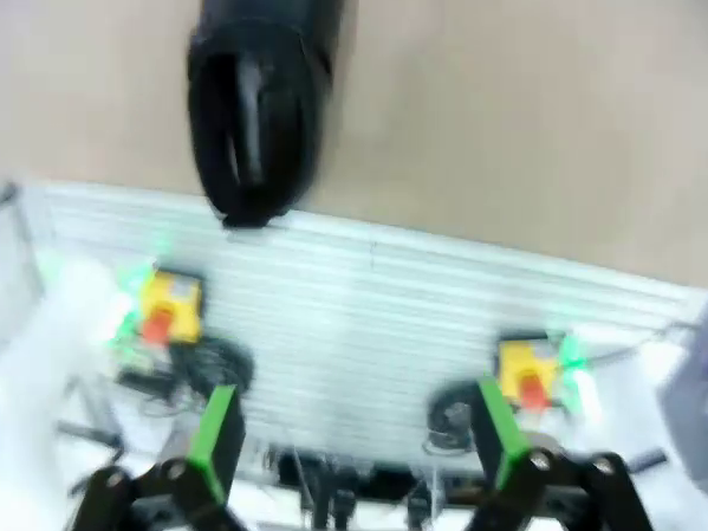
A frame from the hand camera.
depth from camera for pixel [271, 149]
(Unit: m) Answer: 0.219 metres
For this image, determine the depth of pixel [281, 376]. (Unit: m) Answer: 0.674 metres
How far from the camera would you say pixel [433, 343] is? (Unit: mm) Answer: 594 millimetres
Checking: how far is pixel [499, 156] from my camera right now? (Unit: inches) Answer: 11.3 inches
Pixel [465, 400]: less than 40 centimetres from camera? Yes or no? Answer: no
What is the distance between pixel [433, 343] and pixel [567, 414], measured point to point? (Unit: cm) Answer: 25.2 centimetres
